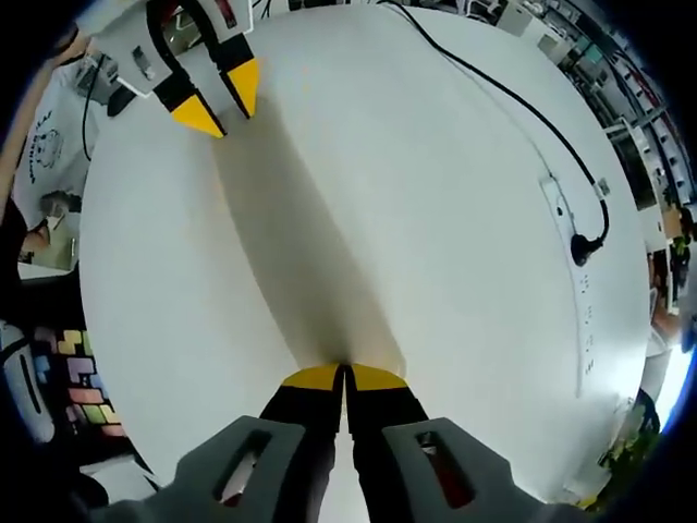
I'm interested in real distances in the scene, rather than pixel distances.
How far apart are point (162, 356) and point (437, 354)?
0.227m

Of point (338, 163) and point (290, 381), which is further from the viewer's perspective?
point (338, 163)

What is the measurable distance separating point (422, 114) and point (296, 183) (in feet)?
0.444

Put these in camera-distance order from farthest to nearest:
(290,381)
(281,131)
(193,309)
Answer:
(281,131)
(193,309)
(290,381)

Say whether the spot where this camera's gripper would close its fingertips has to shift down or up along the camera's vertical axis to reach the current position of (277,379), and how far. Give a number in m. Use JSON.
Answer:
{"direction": "down", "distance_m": 0.029}

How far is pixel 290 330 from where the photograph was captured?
0.148 m

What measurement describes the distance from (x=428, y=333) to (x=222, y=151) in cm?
22.4

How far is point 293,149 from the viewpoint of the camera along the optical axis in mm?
166

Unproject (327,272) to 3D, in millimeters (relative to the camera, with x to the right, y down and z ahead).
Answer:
(-12, 8, 154)

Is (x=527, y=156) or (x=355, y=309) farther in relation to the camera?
(x=527, y=156)

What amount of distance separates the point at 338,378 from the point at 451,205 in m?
0.148

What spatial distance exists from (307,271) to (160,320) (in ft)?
0.459

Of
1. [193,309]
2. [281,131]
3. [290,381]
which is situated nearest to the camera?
[290,381]

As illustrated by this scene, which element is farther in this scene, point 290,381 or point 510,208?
point 510,208

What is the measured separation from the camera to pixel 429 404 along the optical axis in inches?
5.65

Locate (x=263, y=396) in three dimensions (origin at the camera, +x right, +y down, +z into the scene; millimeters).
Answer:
(-61, 99, 141)

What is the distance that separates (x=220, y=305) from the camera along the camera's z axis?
0.149m

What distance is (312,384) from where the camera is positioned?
84 millimetres

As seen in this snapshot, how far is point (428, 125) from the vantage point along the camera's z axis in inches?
6.87

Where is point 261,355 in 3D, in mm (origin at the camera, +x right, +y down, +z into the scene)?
(-59, 66, 145)

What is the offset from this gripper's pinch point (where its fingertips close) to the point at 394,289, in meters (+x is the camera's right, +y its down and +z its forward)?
(0.022, -0.036, 0.027)

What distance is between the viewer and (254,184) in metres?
0.161

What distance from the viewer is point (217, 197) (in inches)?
6.27

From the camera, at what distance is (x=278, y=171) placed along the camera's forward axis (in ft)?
0.534

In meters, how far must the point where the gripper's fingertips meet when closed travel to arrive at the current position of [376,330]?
0.026

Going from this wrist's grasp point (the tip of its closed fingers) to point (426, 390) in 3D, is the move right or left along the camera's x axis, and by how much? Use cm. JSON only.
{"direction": "right", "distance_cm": 4.9}
